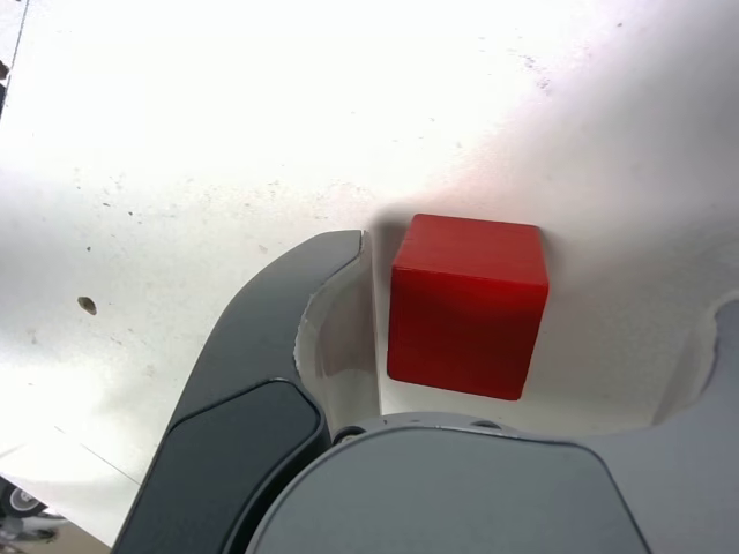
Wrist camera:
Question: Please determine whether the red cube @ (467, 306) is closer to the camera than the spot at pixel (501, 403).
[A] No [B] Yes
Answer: [B] Yes

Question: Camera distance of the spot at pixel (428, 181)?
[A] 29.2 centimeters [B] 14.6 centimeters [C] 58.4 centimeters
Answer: [B] 14.6 centimeters

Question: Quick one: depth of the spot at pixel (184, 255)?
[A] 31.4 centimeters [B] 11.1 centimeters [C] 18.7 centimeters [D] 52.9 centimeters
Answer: [C] 18.7 centimeters

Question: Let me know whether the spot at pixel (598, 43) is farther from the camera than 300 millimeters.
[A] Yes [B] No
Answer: [B] No

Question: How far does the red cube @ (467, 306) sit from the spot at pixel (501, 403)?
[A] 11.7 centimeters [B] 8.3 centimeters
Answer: [B] 8.3 centimeters

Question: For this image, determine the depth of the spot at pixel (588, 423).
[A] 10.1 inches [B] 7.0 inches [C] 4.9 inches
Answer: [B] 7.0 inches

